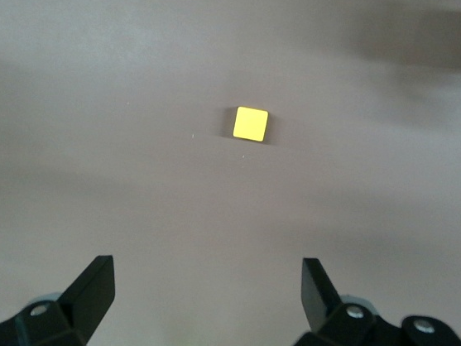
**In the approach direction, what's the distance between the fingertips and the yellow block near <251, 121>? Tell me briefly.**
Roughly 0.367 m.

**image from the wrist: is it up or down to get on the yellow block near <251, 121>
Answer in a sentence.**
I'd say up.

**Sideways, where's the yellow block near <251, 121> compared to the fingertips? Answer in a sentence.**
I'd say 0.045 m to the right.

